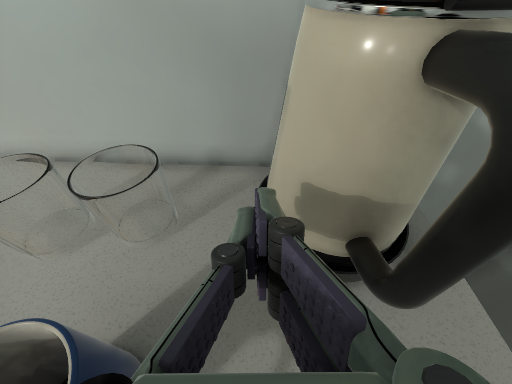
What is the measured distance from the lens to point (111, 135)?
1.055 ft

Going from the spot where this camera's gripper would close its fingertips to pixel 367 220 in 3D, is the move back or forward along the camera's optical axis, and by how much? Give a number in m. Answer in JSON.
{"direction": "forward", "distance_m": 0.041}

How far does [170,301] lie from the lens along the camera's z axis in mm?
207

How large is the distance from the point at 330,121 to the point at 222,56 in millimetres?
174

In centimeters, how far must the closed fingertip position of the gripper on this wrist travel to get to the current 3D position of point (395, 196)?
10.6

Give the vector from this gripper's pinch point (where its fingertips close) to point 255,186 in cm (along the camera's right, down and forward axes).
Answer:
(-0.1, -3.1, 18.9)

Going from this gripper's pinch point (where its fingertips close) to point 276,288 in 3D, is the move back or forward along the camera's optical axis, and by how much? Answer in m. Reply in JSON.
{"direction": "back", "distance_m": 0.039}

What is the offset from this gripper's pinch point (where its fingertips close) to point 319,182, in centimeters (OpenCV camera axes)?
(4.8, -3.0, 3.4)

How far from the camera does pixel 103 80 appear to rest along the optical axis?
264mm

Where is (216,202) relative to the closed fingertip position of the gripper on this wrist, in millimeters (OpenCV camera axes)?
(-55, -9, 167)

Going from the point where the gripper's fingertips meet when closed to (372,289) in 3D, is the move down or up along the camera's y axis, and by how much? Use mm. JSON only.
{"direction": "down", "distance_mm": 45}

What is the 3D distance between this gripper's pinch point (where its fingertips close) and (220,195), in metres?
0.184

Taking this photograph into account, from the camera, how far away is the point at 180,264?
233 millimetres

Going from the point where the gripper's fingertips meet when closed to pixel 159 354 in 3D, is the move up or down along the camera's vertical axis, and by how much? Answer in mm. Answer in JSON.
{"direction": "down", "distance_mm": 17}

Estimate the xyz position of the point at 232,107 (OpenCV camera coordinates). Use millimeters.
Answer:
(-31, -112, 282)

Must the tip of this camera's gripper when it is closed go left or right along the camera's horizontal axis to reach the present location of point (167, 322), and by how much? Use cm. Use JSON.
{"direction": "left", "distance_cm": 8.1}

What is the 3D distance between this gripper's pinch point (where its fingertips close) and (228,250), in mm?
39

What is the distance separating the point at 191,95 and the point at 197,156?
97mm

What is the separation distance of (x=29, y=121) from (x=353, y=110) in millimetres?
435

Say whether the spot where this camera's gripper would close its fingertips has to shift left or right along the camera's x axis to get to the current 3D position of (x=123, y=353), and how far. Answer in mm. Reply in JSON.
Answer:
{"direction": "left", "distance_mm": 96}
